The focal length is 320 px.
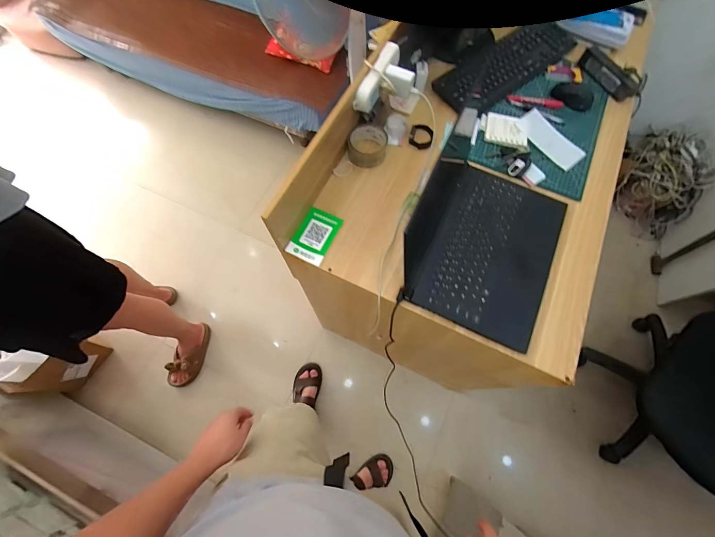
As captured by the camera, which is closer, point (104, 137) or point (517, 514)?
point (517, 514)

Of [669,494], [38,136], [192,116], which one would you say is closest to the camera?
[669,494]

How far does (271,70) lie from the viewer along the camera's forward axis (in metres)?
1.469

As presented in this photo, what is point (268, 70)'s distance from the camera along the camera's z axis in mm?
1468

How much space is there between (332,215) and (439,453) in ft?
3.354

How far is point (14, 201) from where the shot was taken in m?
0.509

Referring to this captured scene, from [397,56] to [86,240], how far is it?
1491 mm

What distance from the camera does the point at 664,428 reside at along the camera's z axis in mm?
1011

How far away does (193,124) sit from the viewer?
68.04 inches

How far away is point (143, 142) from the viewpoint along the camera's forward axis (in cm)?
156.7

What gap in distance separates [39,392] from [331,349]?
103.5 cm

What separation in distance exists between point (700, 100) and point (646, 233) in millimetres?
560

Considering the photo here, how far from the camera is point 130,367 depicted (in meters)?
1.309

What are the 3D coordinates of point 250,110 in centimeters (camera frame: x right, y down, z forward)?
(-51.5, -76.4, 153.6)

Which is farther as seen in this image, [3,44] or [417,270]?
[3,44]

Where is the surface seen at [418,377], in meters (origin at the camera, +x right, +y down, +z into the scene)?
(0.251, 0.445, 1.304)

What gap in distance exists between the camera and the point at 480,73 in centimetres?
80.3

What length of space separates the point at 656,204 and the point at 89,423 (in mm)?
2483

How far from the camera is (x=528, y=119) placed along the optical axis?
77.5 cm

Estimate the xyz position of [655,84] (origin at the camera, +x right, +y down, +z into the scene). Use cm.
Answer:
(130.9, -80.4, 139.4)

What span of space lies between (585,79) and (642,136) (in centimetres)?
84.1

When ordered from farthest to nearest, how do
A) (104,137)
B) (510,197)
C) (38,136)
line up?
1. (104,137)
2. (38,136)
3. (510,197)

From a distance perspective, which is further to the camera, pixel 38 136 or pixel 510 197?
pixel 38 136
